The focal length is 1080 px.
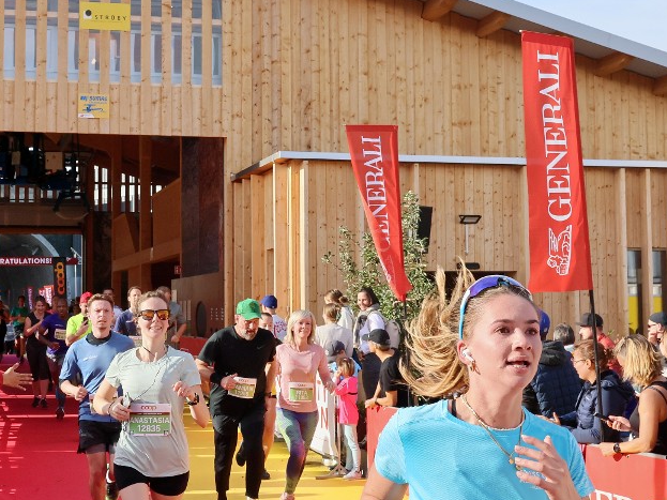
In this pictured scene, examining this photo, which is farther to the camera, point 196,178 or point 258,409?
point 196,178

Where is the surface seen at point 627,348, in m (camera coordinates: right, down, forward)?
(1.85, 0.62, 6.88)

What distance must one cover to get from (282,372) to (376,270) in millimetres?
8529

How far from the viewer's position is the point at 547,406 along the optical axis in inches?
322

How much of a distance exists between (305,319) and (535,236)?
2.24 m

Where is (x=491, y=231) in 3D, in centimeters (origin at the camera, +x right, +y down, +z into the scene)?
(297, -34, 2044)

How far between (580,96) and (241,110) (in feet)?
24.1

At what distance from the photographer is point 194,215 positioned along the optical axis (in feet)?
85.3

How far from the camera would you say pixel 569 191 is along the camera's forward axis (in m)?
9.28

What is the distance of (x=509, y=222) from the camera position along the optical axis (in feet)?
67.6

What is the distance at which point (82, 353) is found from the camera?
26.4 ft

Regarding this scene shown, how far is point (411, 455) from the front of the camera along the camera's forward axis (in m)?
2.74

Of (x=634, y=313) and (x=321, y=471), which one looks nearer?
(x=321, y=471)

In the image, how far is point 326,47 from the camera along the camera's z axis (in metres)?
22.6

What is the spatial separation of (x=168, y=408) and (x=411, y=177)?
1412 cm

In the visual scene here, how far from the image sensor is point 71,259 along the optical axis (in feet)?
138

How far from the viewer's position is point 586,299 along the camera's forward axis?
2063 cm

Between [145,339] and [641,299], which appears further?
[641,299]

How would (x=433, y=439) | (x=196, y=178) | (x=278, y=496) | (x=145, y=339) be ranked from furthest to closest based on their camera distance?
1. (x=196, y=178)
2. (x=278, y=496)
3. (x=145, y=339)
4. (x=433, y=439)

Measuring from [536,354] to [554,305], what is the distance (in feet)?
58.2

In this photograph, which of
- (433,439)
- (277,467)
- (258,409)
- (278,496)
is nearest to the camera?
(433,439)

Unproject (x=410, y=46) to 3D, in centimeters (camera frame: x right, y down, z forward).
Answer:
(162, -429, 2284)

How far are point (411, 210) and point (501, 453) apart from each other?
1530cm
